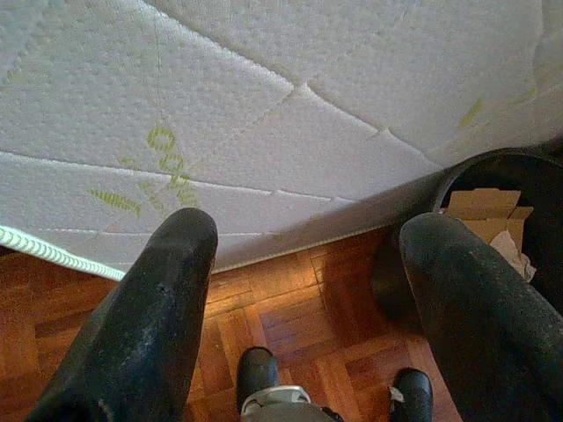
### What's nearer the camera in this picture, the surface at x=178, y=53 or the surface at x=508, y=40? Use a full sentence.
Looking at the surface at x=178, y=53 and the surface at x=508, y=40, what sits nearer the lens is the surface at x=178, y=53.

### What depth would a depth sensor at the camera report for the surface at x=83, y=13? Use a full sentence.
The image puts the surface at x=83, y=13 at a depth of 10.7 cm.

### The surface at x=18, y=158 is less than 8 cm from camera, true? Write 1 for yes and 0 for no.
0

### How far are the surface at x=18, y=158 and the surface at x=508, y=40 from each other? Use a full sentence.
The surface at x=18, y=158 and the surface at x=508, y=40 are 24.7 cm apart.

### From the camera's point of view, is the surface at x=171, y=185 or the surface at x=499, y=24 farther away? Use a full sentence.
Comparing how far the surface at x=499, y=24 and the surface at x=171, y=185 are from the camera, the farther is the surface at x=171, y=185.

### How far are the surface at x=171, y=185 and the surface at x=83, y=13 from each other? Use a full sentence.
The direct distance between the surface at x=171, y=185 and the surface at x=83, y=13 works out to 12.7 cm.

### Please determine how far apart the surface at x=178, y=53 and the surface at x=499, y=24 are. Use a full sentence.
A string stretched from the surface at x=178, y=53 to the surface at x=499, y=24 would measure 15.4 cm.

